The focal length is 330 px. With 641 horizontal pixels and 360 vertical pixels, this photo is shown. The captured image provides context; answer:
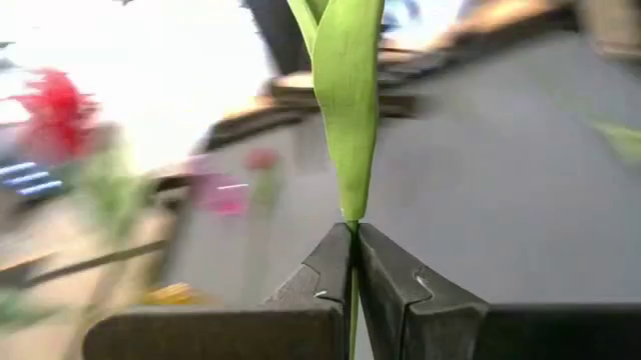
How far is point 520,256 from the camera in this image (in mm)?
328

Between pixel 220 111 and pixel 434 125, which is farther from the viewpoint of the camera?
pixel 220 111

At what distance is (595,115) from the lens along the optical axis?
0.402m

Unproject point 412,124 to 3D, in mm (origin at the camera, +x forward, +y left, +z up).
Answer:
(518, -141, 94)

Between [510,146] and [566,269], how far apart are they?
0.571 feet

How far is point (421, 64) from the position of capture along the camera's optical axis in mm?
590

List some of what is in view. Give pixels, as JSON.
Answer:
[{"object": "green leaf", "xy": [346, 91]}]

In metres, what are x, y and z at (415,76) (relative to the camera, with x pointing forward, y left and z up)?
(0.597, -0.168, 0.197)

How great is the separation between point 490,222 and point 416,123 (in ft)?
0.690

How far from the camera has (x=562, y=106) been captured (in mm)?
430

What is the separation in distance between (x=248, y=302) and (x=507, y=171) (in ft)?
1.193

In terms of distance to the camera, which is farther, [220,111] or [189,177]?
[220,111]

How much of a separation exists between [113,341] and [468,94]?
22.19 inches

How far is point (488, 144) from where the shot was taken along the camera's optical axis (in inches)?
17.17

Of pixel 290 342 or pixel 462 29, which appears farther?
pixel 462 29

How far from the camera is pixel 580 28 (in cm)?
51.6

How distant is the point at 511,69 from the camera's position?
51.4 cm

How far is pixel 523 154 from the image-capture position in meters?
0.405
